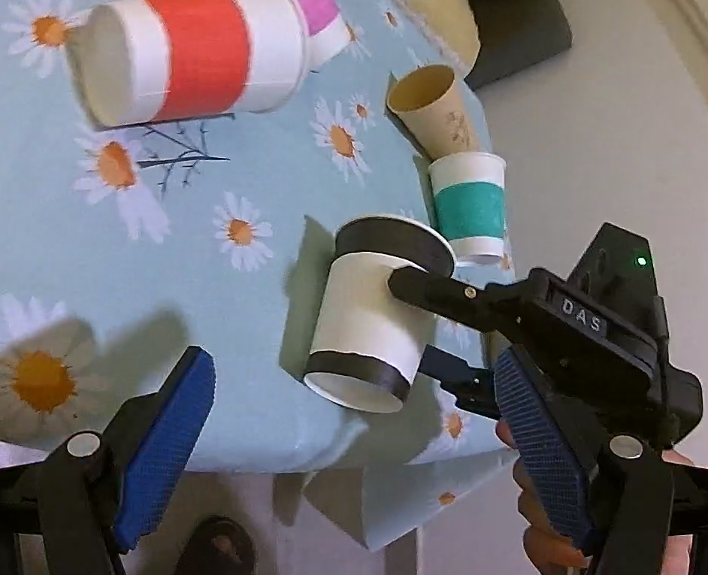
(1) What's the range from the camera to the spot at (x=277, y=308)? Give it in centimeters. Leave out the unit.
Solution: 24.5
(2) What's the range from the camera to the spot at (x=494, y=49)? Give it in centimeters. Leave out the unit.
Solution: 93.9
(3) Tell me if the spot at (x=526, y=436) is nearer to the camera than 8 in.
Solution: yes
